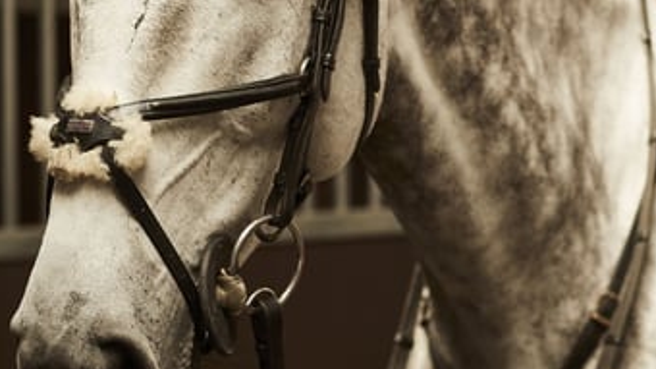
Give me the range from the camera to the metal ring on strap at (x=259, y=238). 5.9 ft
